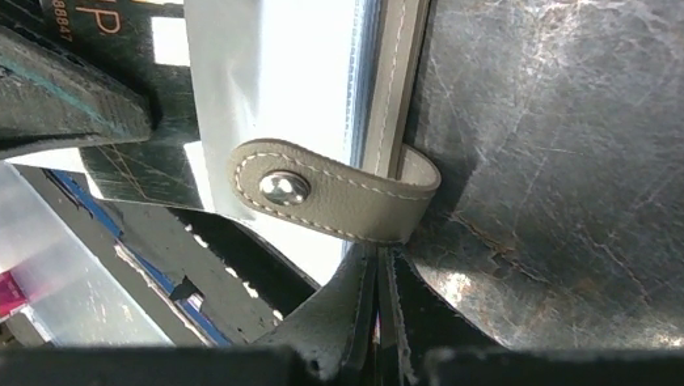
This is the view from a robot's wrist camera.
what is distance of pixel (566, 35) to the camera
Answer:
approx. 9.1 cm
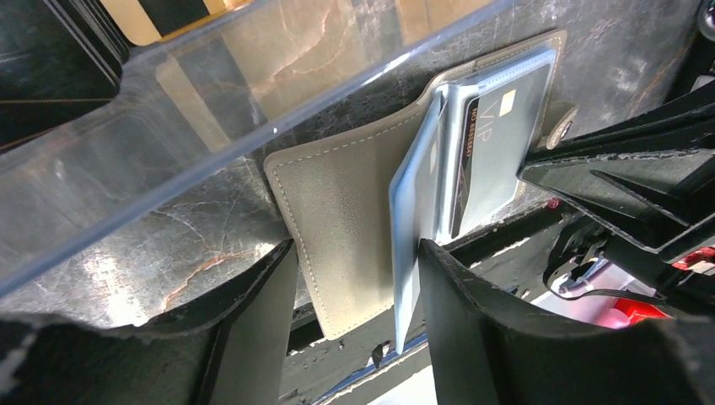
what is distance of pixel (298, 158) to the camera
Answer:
approx. 13.3 cm
